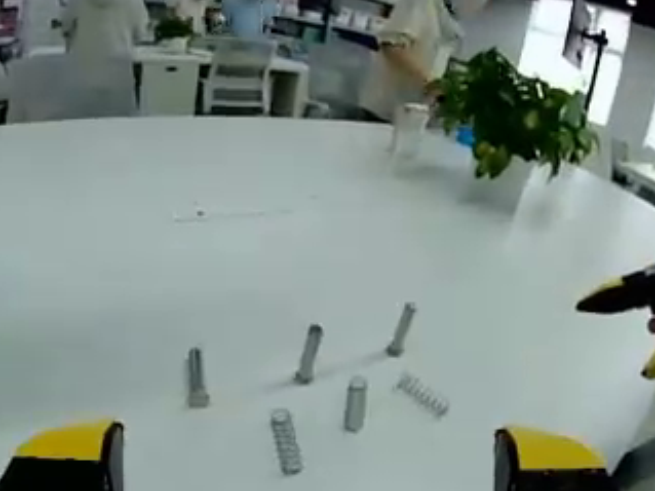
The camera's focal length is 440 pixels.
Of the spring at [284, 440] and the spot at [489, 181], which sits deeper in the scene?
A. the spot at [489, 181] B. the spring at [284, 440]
A.
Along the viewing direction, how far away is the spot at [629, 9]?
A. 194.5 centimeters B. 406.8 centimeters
B.
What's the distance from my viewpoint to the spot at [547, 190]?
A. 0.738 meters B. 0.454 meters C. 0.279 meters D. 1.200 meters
D.
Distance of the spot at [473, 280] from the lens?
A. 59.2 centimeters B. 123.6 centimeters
A.
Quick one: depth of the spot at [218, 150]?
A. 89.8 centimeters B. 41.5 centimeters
A.
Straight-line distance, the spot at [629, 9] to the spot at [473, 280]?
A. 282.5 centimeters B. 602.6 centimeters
B.
